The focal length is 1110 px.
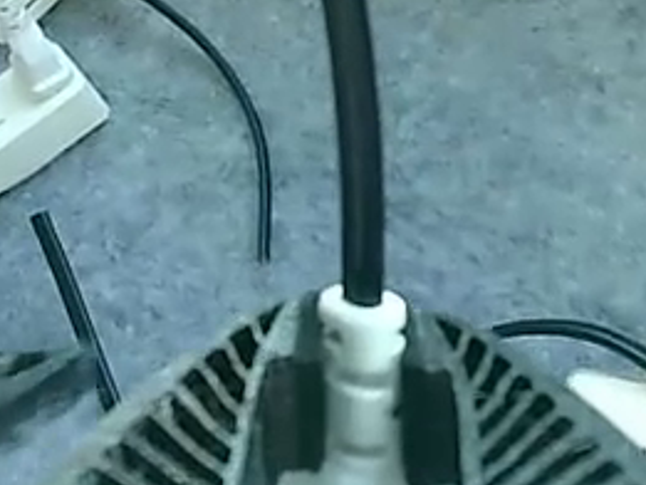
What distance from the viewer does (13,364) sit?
0.155m

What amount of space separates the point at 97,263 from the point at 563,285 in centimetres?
14.1

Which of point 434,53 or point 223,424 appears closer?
point 223,424

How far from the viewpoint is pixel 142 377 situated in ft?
1.060

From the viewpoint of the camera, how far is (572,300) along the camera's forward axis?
0.953 ft

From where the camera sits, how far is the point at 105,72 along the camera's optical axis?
1.260ft

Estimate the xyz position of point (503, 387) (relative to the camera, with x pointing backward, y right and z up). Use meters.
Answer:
(-0.112, 0.018, -0.014)

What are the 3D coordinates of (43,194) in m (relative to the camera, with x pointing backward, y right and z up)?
(-0.367, -0.088, 0.016)

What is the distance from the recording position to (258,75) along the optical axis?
1.185ft

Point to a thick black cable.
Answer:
[347,63]

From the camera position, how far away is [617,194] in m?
0.300

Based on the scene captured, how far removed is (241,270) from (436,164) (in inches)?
2.52

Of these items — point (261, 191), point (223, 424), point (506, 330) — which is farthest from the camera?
point (261, 191)

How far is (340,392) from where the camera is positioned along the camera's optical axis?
0.403 ft

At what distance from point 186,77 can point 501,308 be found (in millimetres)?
138

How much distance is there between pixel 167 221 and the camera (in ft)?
1.135

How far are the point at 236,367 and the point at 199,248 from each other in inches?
8.83

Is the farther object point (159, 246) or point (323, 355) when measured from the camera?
point (159, 246)
